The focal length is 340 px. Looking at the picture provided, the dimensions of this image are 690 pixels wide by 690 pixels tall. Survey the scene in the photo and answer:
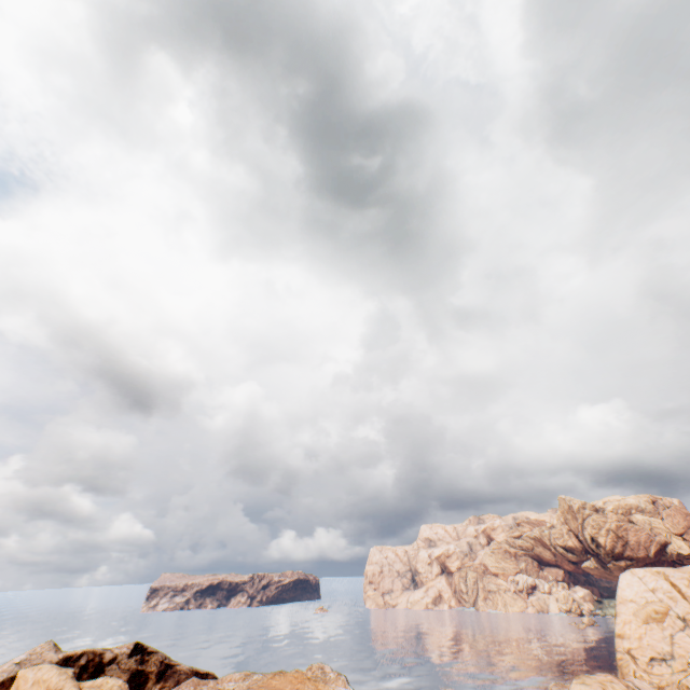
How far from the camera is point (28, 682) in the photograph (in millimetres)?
48844

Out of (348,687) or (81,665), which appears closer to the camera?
(348,687)

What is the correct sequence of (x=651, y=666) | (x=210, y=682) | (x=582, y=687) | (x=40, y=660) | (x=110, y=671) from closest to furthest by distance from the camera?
(x=582, y=687) < (x=210, y=682) < (x=40, y=660) < (x=110, y=671) < (x=651, y=666)

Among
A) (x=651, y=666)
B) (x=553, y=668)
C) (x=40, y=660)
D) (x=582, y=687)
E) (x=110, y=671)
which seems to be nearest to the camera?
(x=582, y=687)

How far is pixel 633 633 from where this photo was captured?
230 ft

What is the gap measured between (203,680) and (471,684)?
56.0m

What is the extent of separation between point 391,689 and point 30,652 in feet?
215

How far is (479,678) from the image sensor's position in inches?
2923

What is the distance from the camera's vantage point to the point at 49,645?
60250 millimetres

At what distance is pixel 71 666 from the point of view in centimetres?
5728

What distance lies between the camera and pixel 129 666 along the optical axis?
6297 centimetres

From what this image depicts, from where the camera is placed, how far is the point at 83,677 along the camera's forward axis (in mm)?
57781

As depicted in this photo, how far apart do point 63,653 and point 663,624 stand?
363 ft

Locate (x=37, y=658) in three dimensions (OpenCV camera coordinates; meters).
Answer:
(-50.91, 51.80, 57.06)

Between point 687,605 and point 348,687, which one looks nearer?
point 348,687

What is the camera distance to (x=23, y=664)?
53.9 meters

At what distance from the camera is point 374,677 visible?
7594 cm

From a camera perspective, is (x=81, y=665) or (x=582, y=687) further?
(x=81, y=665)

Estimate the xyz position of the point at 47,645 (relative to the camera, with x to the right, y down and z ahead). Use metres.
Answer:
(-51.82, 52.38, 60.19)

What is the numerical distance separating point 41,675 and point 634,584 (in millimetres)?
109507

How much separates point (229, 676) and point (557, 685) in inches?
2385

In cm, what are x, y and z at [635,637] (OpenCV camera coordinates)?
(5853, 5897, 6950)

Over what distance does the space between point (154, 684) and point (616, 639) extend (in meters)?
91.4
